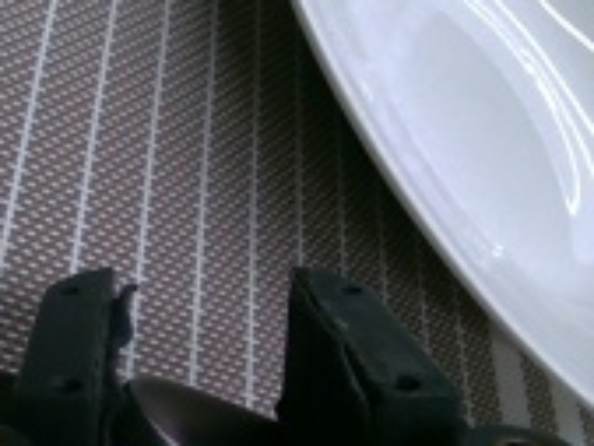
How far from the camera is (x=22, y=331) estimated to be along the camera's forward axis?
0.113 metres

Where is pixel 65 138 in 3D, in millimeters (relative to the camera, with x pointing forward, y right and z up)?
(136, -42, 16)

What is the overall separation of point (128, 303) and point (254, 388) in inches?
1.39

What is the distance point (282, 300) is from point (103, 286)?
0.222 feet

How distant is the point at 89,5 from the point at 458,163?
0.109 metres

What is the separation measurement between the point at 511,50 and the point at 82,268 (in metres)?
0.187

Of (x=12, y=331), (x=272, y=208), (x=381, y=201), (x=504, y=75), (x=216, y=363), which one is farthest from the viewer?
(x=504, y=75)

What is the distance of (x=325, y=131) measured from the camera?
19.2 centimetres

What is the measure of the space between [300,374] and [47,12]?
0.093 meters

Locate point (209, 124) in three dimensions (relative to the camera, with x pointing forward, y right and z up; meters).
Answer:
(0.165, -0.019, 0.021)

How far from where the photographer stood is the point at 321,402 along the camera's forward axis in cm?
8.7

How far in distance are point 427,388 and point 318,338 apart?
0.017m

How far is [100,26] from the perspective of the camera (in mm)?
155

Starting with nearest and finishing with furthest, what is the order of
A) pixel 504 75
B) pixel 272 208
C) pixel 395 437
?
pixel 395 437 < pixel 272 208 < pixel 504 75

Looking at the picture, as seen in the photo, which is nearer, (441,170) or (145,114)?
(145,114)

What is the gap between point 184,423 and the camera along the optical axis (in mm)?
85

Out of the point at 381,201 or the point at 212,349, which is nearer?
the point at 212,349

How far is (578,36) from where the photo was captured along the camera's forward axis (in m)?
0.280

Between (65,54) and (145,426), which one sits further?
(65,54)

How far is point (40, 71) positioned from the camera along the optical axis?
13.9 centimetres

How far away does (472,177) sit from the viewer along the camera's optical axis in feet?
0.722

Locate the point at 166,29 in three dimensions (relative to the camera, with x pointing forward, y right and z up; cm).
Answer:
(16.9, -2.9, 4.2)

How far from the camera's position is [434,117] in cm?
22.0
